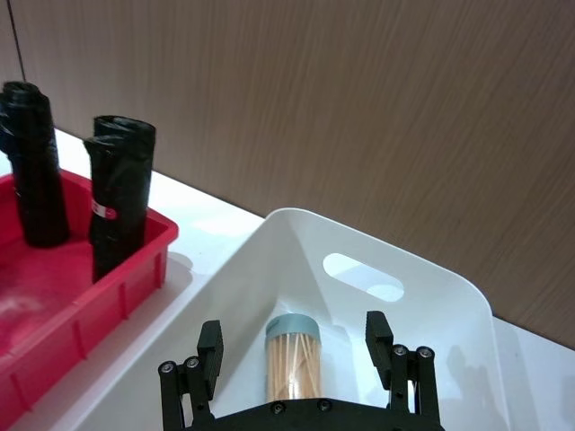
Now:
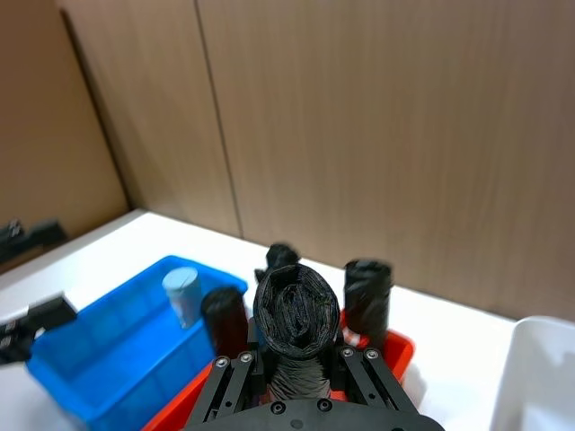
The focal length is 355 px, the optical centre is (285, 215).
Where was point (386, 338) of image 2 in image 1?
[144, 218]
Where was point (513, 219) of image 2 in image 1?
[312, 125]
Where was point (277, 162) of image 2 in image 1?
[76, 12]
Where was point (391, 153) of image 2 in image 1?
[207, 27]
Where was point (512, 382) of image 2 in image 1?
[264, 269]
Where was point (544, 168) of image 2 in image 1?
[344, 72]
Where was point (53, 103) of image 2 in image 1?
out of view
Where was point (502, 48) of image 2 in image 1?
out of view
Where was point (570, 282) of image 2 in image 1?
[348, 195]
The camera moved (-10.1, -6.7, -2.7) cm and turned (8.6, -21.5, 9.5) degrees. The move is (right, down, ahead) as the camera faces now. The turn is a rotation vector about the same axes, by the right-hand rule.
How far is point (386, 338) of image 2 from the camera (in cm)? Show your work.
Same point in image 1: (144, 218)
Lens distortion: small
With the camera's turn undone = (144, 218) rotated by (-8.6, 21.5, -9.5) degrees = (289, 281)
Disparity in x = 289 - 386 = -97 px
Pixels from centre = 289 - 285 = 4 px
Depth = (focal length * move right - pixels from centre * move ahead) / disparity = (355 * (-10.1) - 4 * (-2.7)) / (-97) = (-3585.5 - (-10.8)) / (-97) = -3574.7 / (-97) = 36.9 cm
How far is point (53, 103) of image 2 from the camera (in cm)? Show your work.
Same point in image 1: out of view, so can't triangulate
Depth: about 75.2 cm
